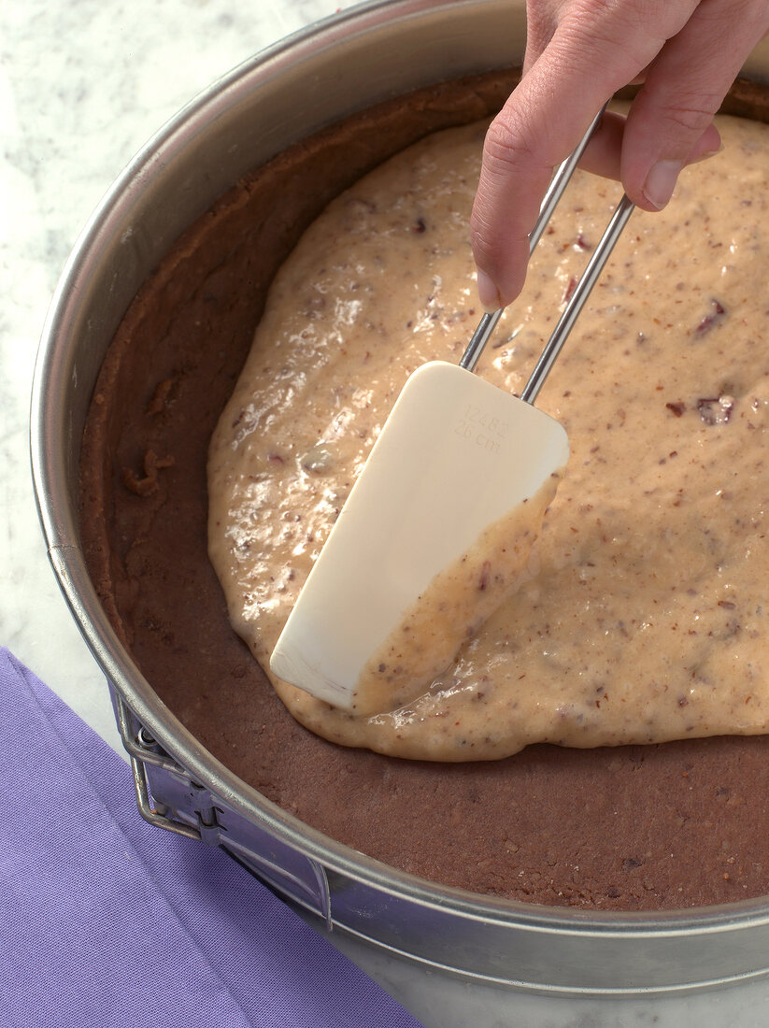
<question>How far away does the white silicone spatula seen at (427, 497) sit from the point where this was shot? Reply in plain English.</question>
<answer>About 39.7 cm.</answer>
